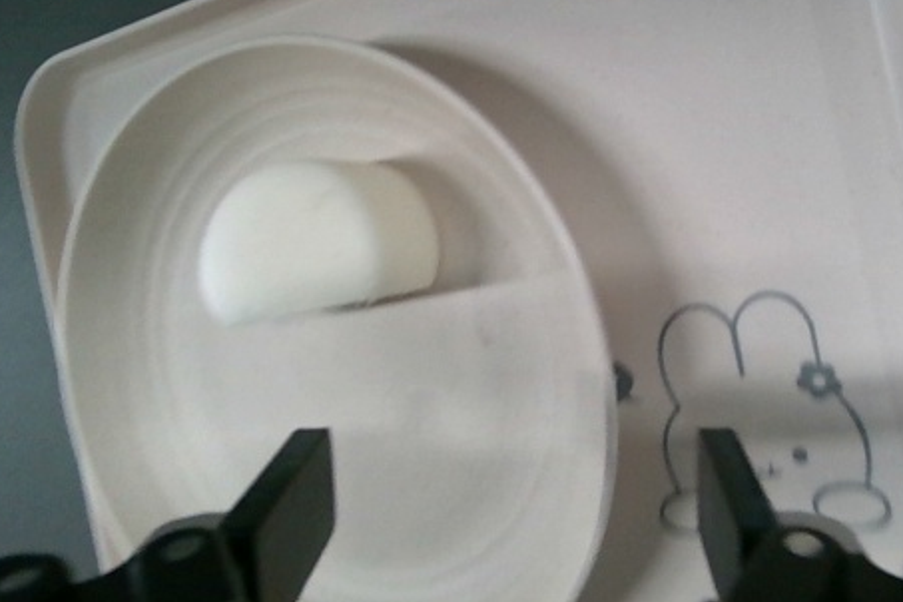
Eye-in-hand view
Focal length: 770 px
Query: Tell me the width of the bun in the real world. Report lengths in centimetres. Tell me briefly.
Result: 3.8 cm wide.
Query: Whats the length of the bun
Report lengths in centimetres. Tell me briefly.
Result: Around 6.2 cm, longest side.
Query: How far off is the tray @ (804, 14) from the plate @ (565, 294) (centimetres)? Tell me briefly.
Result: Roughly 9.4 cm.
